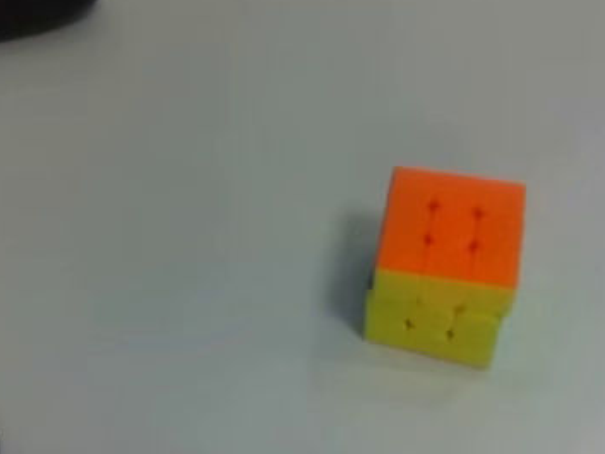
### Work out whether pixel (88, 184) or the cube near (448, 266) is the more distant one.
I think pixel (88, 184).

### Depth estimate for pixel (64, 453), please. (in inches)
Its depth is about 15.7 inches.

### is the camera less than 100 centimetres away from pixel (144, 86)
yes

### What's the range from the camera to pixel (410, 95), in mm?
Estimated at 513 millimetres.

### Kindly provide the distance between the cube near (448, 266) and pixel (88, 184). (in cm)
Roughly 18.4 centimetres in a straight line.

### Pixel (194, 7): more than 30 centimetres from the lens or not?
yes

